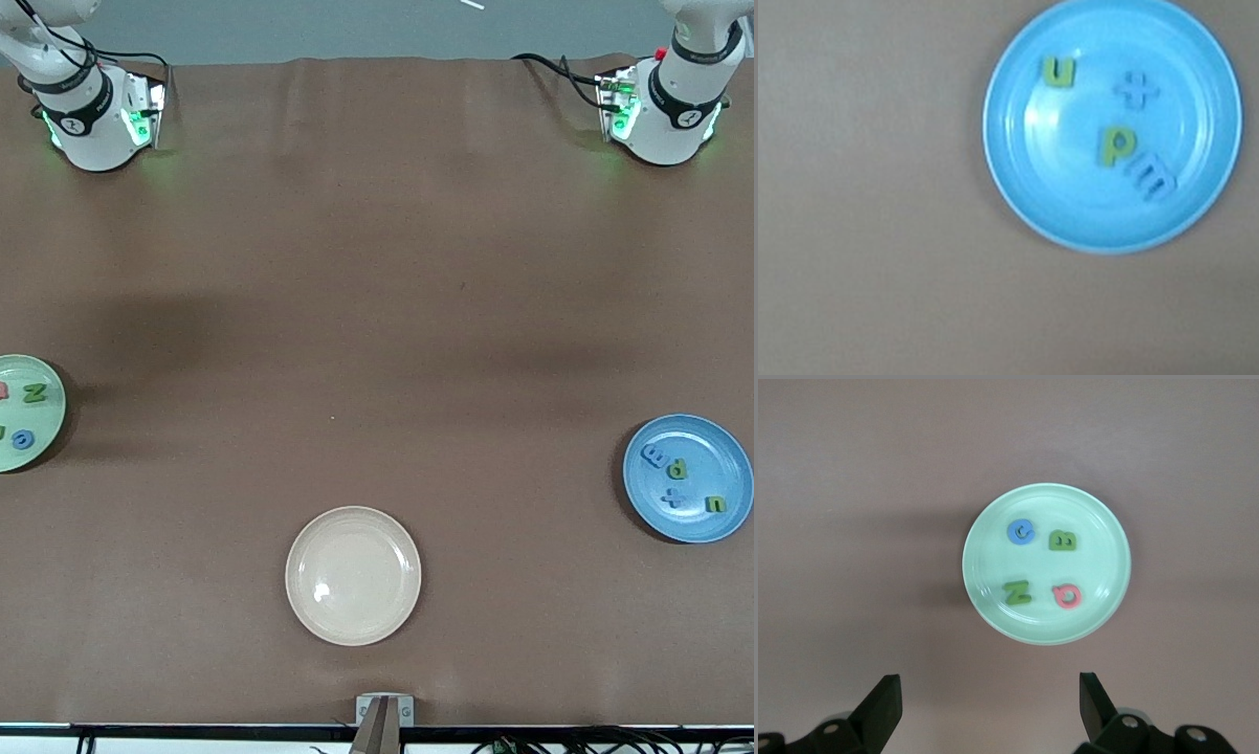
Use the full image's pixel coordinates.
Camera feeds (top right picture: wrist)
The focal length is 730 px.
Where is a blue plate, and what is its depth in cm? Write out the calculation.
Location: (1031, 158)
Opposite edges: (984, 122), (1243, 122)
Size in pixels = 1243 − 984 = 259 px
Actual size ≈ 20.1 cm
Depth = focal length × actual size ÷ size in pixels = 730 × 20.1 ÷ 259 = 56.7 cm
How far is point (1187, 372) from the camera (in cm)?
62.0
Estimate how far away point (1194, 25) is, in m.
0.552
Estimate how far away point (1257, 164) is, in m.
0.586
